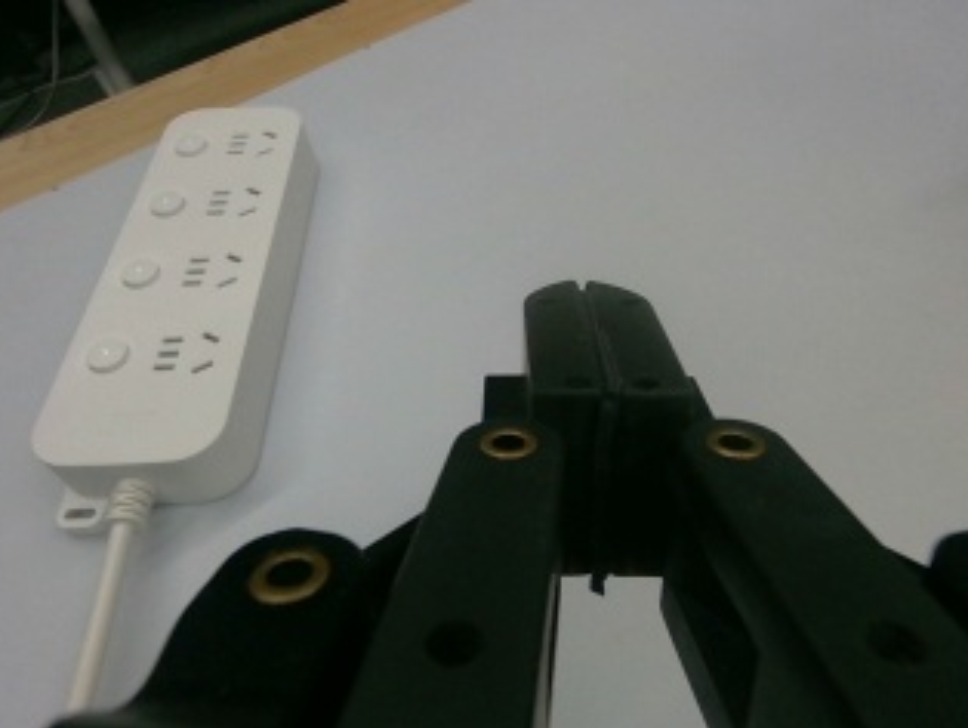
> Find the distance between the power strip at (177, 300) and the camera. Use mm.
I'd estimate 264mm.
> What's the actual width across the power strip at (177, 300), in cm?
The power strip at (177, 300): about 7.8cm.
